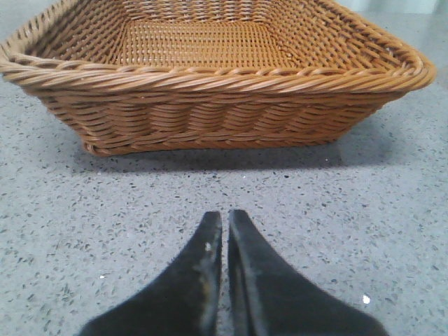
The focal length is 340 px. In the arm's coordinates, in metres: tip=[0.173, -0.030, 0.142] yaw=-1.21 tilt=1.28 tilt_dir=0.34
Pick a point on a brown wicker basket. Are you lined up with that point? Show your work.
Brown wicker basket: at (210, 115)
Going straight down, the gripper lands at: (213, 311)
Error right in the image ≈ -0.007 m
Error up in the image ≈ 0.092 m
Image right, in the arm's axes = (cos(yaw), sin(yaw)) = (cos(-1.21), sin(-1.21)) = (0.353, -0.936)
Image up, in the arm's axes = (-sin(yaw), cos(yaw)) = (0.936, 0.353)
Move = error right × image right + error up × image up = -0.007 × (0.353, -0.936) + 0.092 × (0.936, 0.353) = (0.084, 0.039) m
Target = tip + move = (0.173, -0.030) + (0.084, 0.039) = (0.257, 0.009) m
Distance to move = √(0.084² + 0.039²) = 0.093 m
Lined up (within 0.02 m)? 0.093 ≥ 0.02, so no
